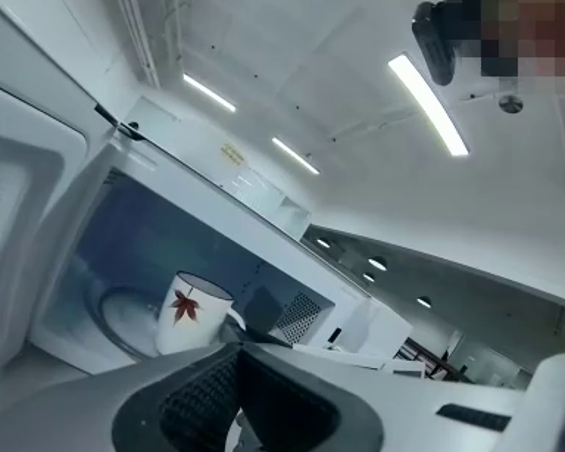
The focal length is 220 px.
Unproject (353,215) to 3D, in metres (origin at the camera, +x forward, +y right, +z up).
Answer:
(4.647, 1.488, 0.218)

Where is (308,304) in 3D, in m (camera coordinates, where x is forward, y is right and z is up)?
(0.299, 0.037, -0.107)

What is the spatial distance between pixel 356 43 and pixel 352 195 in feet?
9.987

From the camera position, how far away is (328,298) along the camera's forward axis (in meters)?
0.252

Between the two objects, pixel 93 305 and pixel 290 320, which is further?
pixel 290 320

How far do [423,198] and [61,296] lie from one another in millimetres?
4243

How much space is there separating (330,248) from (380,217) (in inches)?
82.80

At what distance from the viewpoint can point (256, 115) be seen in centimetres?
524.8

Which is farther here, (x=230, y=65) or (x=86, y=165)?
(x=230, y=65)

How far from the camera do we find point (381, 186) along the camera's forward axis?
4353mm

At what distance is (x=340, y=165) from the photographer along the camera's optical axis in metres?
5.289

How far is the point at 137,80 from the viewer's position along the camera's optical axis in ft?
12.643

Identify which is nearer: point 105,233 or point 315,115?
point 105,233

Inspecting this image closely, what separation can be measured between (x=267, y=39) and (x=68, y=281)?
13.624 ft

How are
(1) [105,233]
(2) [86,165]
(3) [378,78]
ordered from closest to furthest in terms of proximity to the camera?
1. (2) [86,165]
2. (1) [105,233]
3. (3) [378,78]

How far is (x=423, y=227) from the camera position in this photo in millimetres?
3282

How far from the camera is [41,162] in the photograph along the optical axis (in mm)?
72

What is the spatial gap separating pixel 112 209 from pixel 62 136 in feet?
0.934

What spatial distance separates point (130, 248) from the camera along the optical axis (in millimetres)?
331

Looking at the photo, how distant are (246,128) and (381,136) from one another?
122.62 inches

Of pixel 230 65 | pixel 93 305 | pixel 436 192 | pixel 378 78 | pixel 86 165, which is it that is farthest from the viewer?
pixel 230 65

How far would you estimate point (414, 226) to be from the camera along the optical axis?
343.5 centimetres

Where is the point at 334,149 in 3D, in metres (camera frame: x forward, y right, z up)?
(4.871, 1.180, 1.690)
